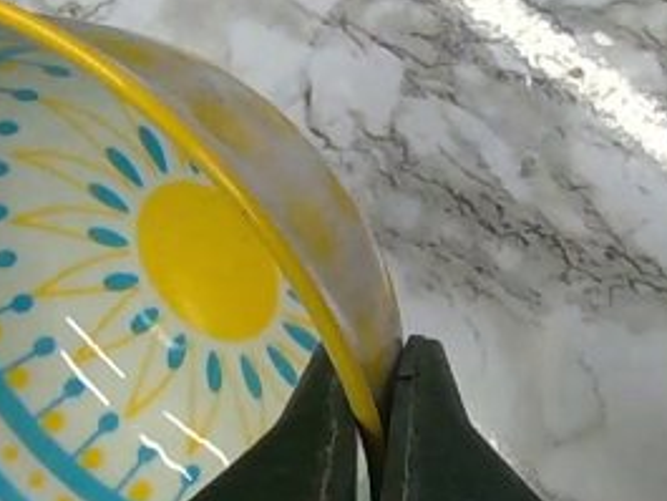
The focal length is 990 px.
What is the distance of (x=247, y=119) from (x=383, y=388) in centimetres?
4.2

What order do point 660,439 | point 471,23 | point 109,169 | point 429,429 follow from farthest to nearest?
point 471,23, point 660,439, point 109,169, point 429,429

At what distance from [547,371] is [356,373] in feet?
0.690

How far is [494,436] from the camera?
32.2 cm

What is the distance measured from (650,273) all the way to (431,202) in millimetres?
80

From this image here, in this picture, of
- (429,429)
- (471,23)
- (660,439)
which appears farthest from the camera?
(471,23)

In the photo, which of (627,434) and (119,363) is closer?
(119,363)

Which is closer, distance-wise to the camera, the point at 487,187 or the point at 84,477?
the point at 84,477

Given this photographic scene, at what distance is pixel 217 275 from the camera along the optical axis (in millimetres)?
182

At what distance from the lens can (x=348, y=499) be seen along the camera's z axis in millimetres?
89

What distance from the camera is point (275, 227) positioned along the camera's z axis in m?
0.116

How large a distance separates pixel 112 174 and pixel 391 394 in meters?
0.081

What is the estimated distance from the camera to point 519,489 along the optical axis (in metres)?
0.088

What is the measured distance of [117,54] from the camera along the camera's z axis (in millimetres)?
123

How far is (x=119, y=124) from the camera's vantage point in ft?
0.563

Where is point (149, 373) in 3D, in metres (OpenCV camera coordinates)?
(-0.035, 0.023, 0.193)

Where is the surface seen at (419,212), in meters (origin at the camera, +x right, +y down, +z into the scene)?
(0.030, -0.013, 0.344)

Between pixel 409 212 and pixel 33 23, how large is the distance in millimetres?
236

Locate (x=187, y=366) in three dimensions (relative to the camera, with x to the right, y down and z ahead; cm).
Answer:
(-2.7, 2.2, 19.0)

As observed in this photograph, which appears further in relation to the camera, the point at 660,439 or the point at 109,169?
the point at 660,439

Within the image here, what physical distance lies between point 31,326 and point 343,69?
200 millimetres

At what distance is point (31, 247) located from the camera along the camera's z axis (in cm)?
18.9

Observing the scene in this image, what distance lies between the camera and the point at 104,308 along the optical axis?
0.631 ft
